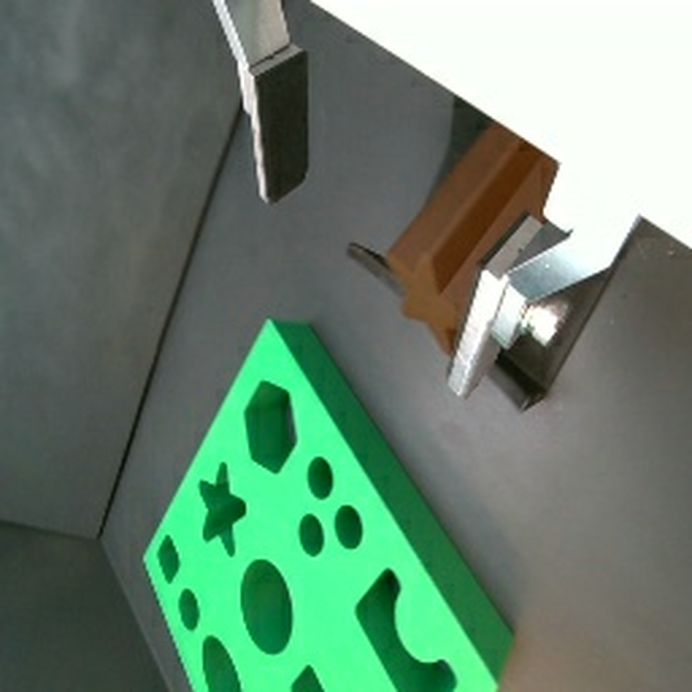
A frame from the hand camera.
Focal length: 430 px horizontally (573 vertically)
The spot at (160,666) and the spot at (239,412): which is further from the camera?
The farther one is the spot at (160,666).
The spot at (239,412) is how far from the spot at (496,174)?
approx 22.6 centimeters
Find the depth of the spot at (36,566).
47.6 centimeters from the camera.
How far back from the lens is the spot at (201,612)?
The camera is 35.5 centimeters from the spot at (201,612).
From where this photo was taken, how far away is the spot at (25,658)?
42.0 centimeters from the camera.
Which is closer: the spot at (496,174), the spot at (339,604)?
That would be the spot at (496,174).
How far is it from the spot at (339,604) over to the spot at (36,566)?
Somewhere around 39.8 centimeters.
